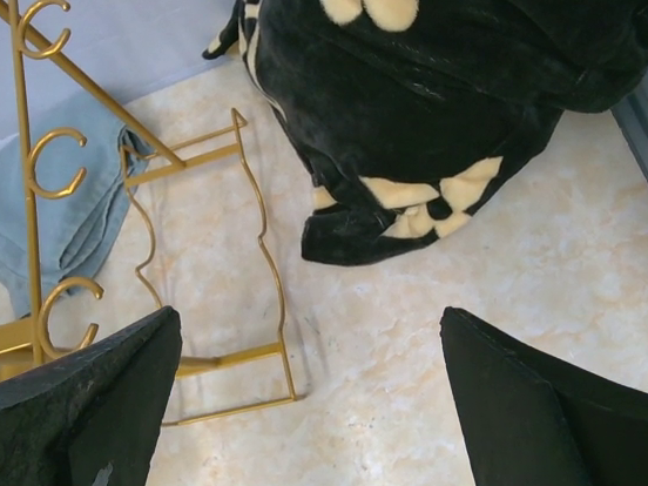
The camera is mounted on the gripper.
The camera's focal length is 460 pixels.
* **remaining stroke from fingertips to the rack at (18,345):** 1.3 cm
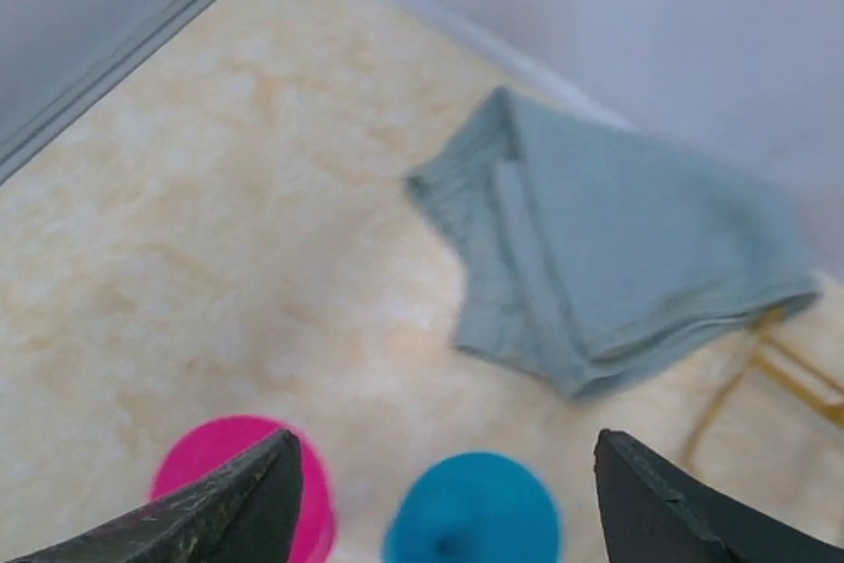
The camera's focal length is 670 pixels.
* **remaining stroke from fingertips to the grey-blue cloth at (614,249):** 32.8 cm
